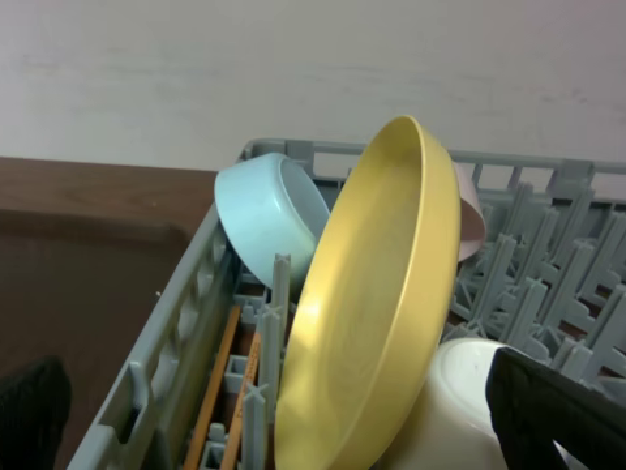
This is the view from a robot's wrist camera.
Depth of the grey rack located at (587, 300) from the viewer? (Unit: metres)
0.398
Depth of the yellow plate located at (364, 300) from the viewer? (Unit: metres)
0.255
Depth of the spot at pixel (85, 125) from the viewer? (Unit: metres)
0.577
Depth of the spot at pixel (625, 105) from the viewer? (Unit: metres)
0.559
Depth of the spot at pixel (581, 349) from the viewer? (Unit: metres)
0.222
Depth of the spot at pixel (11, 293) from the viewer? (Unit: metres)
0.349
